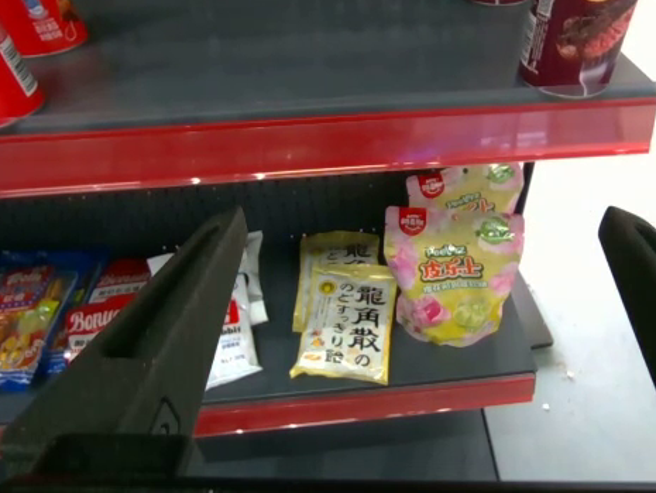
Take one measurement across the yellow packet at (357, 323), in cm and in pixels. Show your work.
Actual size ≈ 12.2 cm
Opposite edges: (308, 318), (391, 327)
Apparent size = √((391 − 308)² + (327 − 318)²) = 83 px
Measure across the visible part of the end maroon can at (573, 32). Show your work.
Actual size ≈ 6.5 cm
Opposite edges: (526, 19), (621, 46)
Apparent size = √((621 − 526)² + (46 − 19)²) = 99 px
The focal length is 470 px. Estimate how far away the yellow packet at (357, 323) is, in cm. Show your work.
Distance from the camera = focal length × actual size ÷ apparent size = 470 × 12.2 ÷ 83 = 69.1 cm
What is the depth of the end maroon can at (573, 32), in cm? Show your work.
Distance from the camera = focal length × actual size ÷ apparent size = 470 × 6.5 ÷ 99 = 30.9 cm
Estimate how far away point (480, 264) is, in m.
0.60
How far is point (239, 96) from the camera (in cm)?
33.3
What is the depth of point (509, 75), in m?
0.35
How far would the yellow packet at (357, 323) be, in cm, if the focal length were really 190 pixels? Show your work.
Distance from the camera = focal length × actual size ÷ apparent size = 190 × 12.2 ÷ 83 = 27.9 cm
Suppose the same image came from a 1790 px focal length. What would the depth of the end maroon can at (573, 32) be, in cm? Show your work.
Distance from the camera = focal length × actual size ÷ apparent size = 1790 × 6.5 ÷ 99 = 117.5 cm
